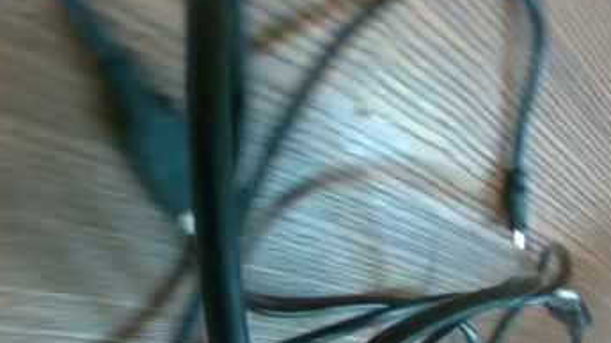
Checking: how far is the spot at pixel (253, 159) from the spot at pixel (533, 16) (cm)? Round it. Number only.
9

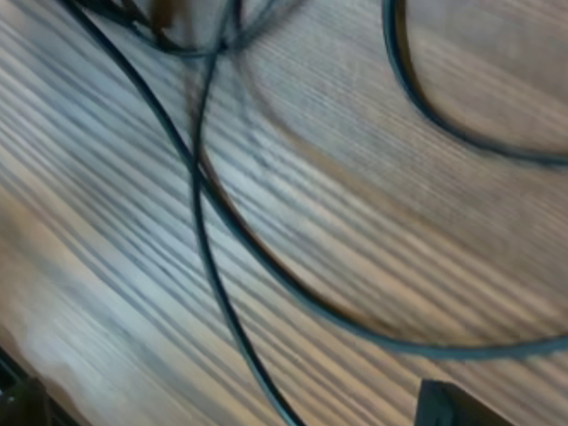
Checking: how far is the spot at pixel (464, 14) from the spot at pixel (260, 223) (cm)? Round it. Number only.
9

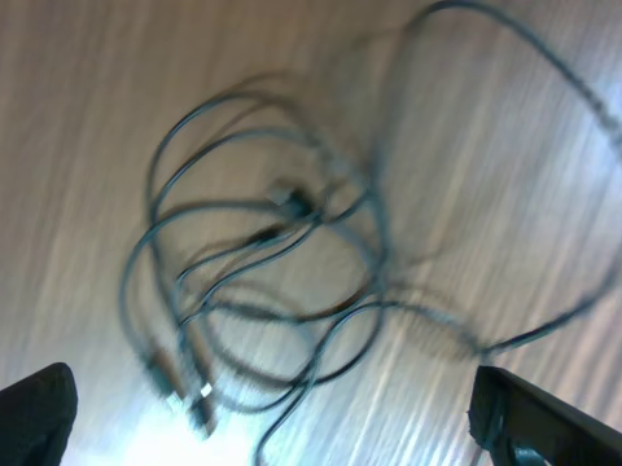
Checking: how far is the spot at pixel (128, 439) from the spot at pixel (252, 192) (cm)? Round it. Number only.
22

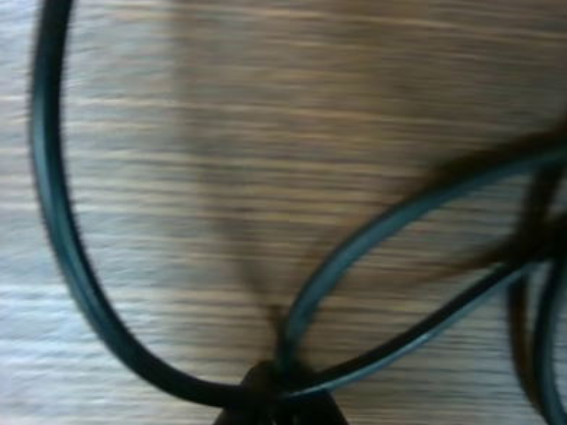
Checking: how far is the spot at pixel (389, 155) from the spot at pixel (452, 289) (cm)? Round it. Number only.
3

